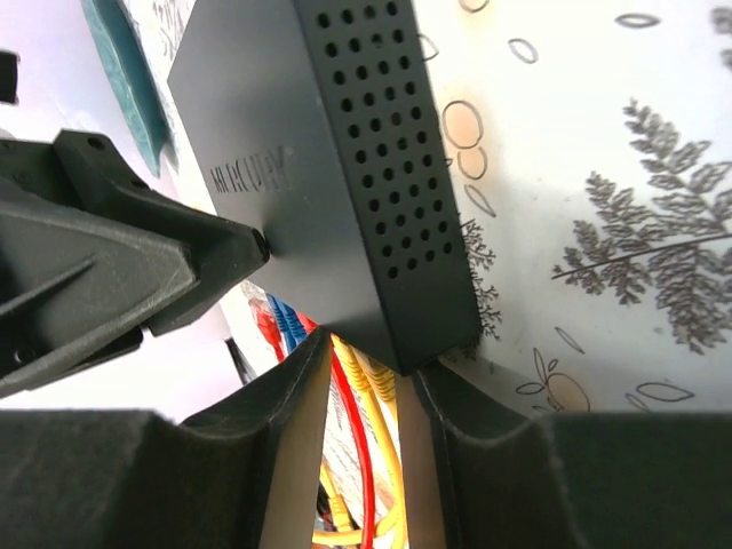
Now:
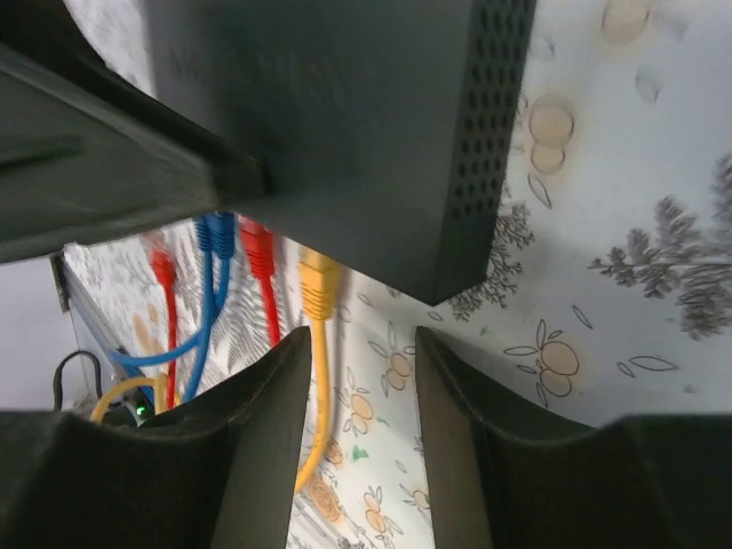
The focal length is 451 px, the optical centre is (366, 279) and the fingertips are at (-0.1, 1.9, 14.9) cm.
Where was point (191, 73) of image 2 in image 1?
[223, 185]
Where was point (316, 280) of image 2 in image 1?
[343, 351]
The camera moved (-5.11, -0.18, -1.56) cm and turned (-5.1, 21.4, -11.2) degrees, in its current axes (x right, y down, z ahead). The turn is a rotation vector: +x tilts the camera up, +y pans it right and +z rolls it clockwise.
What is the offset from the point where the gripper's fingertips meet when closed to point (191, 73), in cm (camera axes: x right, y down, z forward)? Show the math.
Match in image 1: (223, 185)
Lens distortion: small
Without the rotation = (223, 185) rotated by (5.1, -21.4, 11.2) degrees = (28, 64)
Shift in x = 28 - 191 = -163 px
Pixels from centre = 28 - 366 = -338 px
Depth = (focal length × move right - pixels from centre × move ahead) / shift = (451 × (-5.11) - (-338) × (-1.56)) / (-163) = (-2304.61 - 527.28) / (-163) = -2831.89 / (-163) = 17.4 cm
Right of the camera = (x - centre x) × depth / focal length = (191 - 366) × 17.4 / 451 = -6.8 cm
Down from the camera = (y - centre y) × depth / focal length = (73 - 279) × 17.4 / 451 = -7.9 cm
Offset = (right, down, depth) - fingertips = (-6.8, -7.9, 17.4) - (-0.1, 1.9, 14.9) = (-6.7, -9.8, 2.5) cm
Would closing now pinch that exact spot? no
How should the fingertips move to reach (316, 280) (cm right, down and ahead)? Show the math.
Match in image 1: (343, 351)
Lens distortion: small
Without the rotation = (343, 351) rotated by (5.1, -21.4, 11.2) degrees = (153, 291)
Shift in x = 153 - 316 = -163 px
Pixels from centre = 153 - 366 = -213 px
Depth = (focal length × move right - pixels from centre × move ahead) / shift = (451 × (-5.11) - (-213) × (-1.56)) / (-163) = (-2304.61 - 332.28) / (-163) = -2636.89 / (-163) = 16.2 cm
Right of the camera = (x - centre x) × depth / focal length = (316 - 366) × 16.2 / 451 = -1.8 cm
Down from the camera = (y - centre y) × depth / focal length = (280 - 279) × 16.2 / 451 = 0.0 cm
Offset = (right, down, depth) - fingertips = (-1.8, 0.0, 16.2) - (-0.1, 1.9, 14.9) = (-1.7, -1.9, 1.3) cm
Would closing now pinch that exact spot? no
